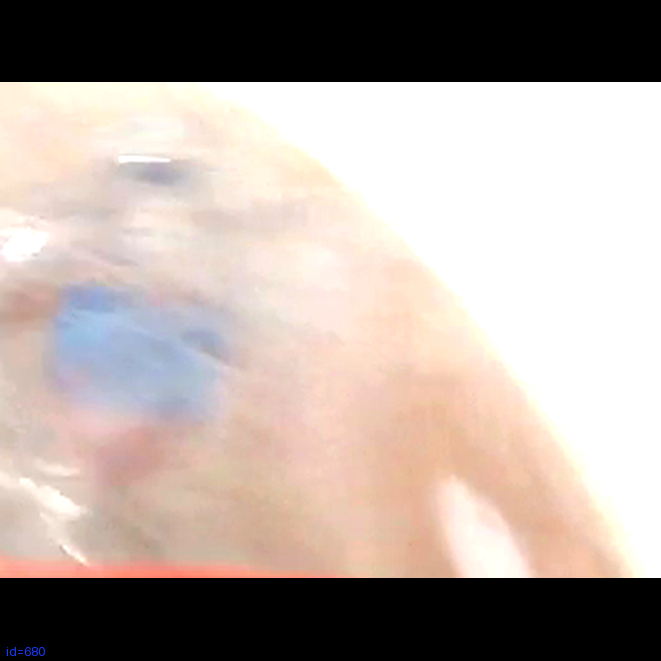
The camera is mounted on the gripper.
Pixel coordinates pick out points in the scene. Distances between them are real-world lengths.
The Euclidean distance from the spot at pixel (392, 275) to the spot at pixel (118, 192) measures 52 millimetres.
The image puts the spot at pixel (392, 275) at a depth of 129 millimetres.
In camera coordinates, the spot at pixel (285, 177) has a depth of 133 millimetres.
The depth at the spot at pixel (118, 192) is 157 millimetres.
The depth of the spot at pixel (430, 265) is 123 millimetres.
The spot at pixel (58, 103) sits 150 millimetres from the camera.
